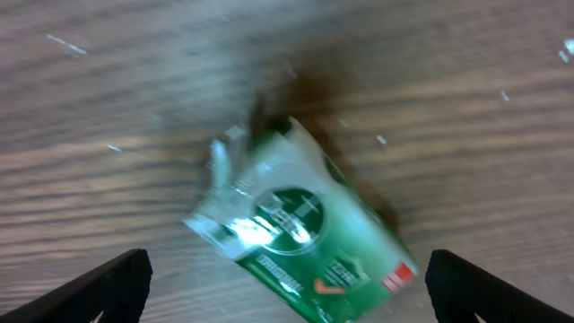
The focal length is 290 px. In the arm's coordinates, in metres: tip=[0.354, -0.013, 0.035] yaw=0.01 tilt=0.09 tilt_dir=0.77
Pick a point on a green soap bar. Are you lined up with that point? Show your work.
Green soap bar: pixel (300, 230)
Going straight down, the gripper lands at: (281, 243)
Error right in the image ≈ 0.007 m
Error up in the image ≈ 0.005 m
Image right, in the arm's axes = (cos(yaw), sin(yaw)) = (cos(0.01), sin(0.01)) = (1.000, 0.010)
Image up, in the arm's axes = (-sin(yaw), cos(yaw)) = (-0.010, 1.000)
Move = error right * image right + error up * image up = 0.007 * (1.000, 0.010) + 0.005 * (-0.010, 1.000) = (0.007, 0.005) m
Goal = tip + move = (0.354, -0.013) + (0.007, 0.005) = (0.361, -0.008) m
Distance to move = sqrt(0.007^2 + 0.005^2) = 0.009 m
Lined up (within 0.02 m)? 0.009 < 0.02, so yes
